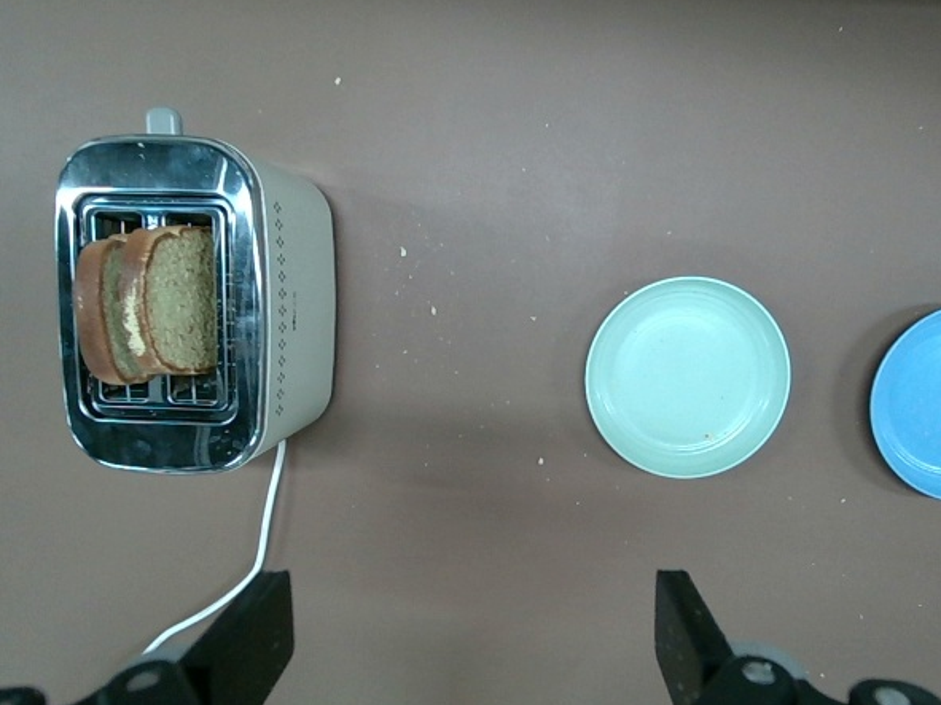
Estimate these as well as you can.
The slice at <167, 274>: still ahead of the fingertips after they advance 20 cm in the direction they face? yes
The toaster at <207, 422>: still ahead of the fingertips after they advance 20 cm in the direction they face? yes
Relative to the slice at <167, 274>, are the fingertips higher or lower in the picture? lower
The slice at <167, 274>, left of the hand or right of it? left
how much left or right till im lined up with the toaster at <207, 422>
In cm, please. 21.8 to the left
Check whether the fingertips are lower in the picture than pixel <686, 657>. no
